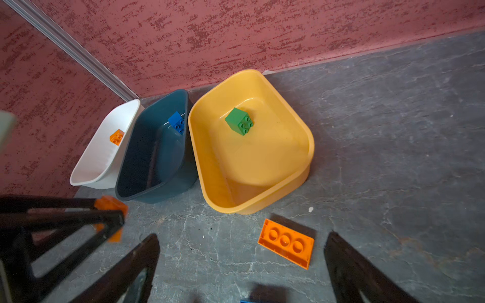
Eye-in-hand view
1. If the gripper moved right, as seen from its wrist camera, would that carry it toward the orange lego near [280, 239]?
[1] no
[2] yes
2
2. Seen from the reverse side of a transparent slide of this photo, which side of the blue lego near [175, 120] is the orange lego near [280, 239] on: right or left?
[1] right
[2] left
2
3. From the camera's view, which way should the gripper move to get away from the blue lego near [175, 120]: right or left?
[1] right
[2] left
1
4. Advising a photographer using on-camera flash on two matching objects: which risks being underexposed, the blue lego near [175, 120] or the orange lego near [280, 239]?
[1] the blue lego
[2] the orange lego
1
